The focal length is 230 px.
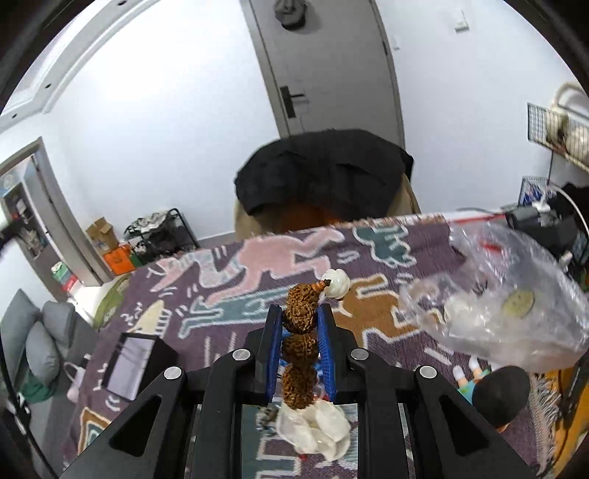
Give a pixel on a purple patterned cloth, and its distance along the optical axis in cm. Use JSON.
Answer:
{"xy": [221, 295], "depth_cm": 40.2}

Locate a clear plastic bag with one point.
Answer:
(508, 295)

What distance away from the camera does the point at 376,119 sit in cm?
132.5

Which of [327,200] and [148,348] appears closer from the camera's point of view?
[148,348]

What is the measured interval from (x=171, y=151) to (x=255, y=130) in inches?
27.53

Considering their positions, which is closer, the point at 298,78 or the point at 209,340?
the point at 209,340

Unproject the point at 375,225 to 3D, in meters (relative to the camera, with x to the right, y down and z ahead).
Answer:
(0.155, -0.057, 0.437)

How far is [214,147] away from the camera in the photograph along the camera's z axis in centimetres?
147.1

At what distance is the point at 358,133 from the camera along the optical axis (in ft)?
1.821

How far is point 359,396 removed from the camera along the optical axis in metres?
0.064

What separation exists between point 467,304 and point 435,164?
3.821 feet

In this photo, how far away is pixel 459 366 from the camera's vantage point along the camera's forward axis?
0.622ft

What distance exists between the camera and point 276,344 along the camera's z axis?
0.287ft

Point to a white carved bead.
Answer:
(336, 283)

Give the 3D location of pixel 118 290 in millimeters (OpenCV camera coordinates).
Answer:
(-1965, 398, 1886)

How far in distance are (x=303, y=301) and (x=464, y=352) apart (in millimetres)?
194

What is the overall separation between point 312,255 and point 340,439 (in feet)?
1.043

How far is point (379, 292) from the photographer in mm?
322

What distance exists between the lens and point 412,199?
54.2 centimetres

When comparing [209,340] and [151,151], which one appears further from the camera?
[151,151]
